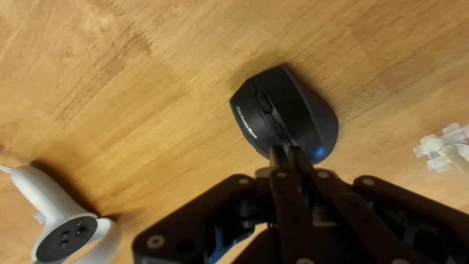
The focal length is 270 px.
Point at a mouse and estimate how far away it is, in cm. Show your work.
Location: (282, 109)
Edges: (243, 83), (326, 157)
Span in pixels = sqrt((326 - 243)**2 + (157 - 83)**2) = 111 px
Physical span ~ 8.9 cm
Distance from the camera = focal length * physical span / span in pixels = 270 * 8.9 / 111 = 21.6 cm
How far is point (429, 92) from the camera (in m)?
0.219
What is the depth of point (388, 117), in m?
0.234
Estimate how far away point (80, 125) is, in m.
0.267
